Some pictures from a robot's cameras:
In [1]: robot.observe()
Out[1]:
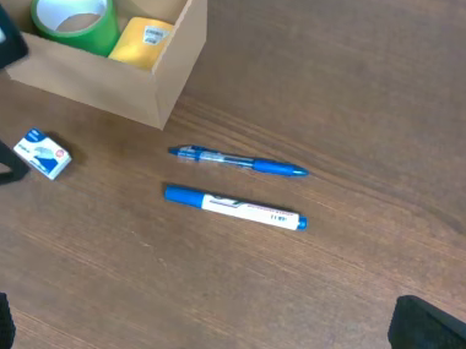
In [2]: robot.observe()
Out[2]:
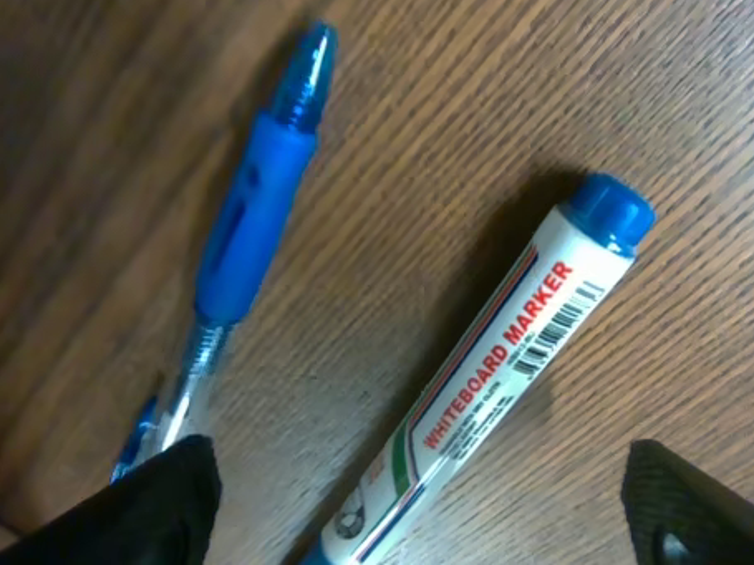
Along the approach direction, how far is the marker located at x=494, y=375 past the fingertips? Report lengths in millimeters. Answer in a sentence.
Looking down the gripper's axis, the fingertips are behind the marker located at x=494, y=375 by 7 mm.
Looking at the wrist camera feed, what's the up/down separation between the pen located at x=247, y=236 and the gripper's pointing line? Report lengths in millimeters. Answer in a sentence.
Looking through the wrist camera, the vertical separation between the gripper's forward line and the pen located at x=247, y=236 is 36 mm up.
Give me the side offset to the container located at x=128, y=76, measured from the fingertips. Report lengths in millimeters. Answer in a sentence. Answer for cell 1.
Compared with the fingertips, the container located at x=128, y=76 sits off to the side by 70 mm left.
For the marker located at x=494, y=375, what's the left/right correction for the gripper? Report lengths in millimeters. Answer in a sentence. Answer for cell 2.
The lateral shift required before the jaws line up with the marker located at x=494, y=375 is 13 mm right.
